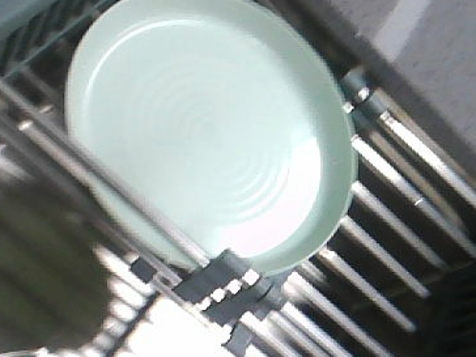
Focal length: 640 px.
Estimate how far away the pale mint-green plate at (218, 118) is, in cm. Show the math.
Real span ≈ 18.4 cm
Opposite edges: (105, 12), (335, 228)
Apparent span = √((335 − 105)² + (228 − 12)²) = 316 px
Distance = focal length × real span / apparent span = 640 × 18.4 / 316 = 37.3 cm
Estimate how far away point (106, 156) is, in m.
0.354
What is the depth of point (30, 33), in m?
0.327
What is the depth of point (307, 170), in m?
0.424
